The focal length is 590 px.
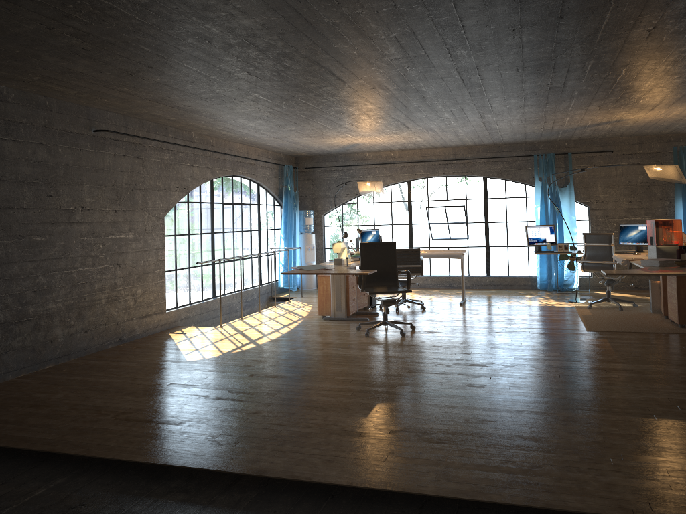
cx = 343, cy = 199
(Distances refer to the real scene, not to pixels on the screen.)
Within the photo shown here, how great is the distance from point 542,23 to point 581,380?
8.83 ft

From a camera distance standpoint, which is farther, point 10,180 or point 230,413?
point 10,180

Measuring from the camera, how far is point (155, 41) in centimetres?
395

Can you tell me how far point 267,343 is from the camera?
6237 millimetres

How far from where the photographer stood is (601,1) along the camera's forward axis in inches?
135

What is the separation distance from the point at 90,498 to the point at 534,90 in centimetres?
501

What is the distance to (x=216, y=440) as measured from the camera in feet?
11.5

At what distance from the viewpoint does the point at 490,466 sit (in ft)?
9.99

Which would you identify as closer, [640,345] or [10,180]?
[10,180]

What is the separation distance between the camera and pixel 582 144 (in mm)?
9891

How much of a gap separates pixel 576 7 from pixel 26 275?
16.0 ft

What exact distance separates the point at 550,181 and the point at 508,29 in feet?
21.8

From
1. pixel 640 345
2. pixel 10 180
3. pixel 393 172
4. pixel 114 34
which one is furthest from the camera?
pixel 393 172

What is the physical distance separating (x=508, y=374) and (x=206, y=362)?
2.69m

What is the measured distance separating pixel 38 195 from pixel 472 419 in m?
4.22

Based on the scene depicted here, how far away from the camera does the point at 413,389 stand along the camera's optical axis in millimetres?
4427

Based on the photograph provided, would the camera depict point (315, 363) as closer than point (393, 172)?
Yes

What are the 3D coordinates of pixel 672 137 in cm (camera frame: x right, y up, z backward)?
(530, 100, -949)

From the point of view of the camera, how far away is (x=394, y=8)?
11.3ft

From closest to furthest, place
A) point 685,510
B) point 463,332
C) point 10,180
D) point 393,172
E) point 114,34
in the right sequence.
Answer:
1. point 685,510
2. point 114,34
3. point 10,180
4. point 463,332
5. point 393,172

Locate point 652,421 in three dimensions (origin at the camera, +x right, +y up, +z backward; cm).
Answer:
(189, -136, -362)

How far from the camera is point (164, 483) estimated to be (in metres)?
3.13

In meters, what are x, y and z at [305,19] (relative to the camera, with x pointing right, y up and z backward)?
(-0.23, 1.10, -3.60)
